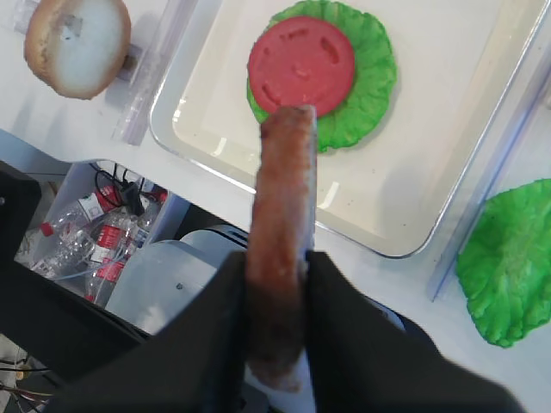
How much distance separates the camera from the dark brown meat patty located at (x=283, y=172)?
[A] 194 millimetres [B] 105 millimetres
B
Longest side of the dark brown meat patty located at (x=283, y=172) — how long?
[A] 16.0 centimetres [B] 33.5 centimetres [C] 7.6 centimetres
C
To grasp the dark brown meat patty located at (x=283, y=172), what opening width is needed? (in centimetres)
1.4 centimetres
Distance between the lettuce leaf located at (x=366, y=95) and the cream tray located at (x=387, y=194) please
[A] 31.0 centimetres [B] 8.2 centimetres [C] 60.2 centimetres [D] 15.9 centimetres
B
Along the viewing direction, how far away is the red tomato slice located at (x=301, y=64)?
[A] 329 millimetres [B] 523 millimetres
A
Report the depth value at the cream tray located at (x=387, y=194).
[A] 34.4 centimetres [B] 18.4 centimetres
A
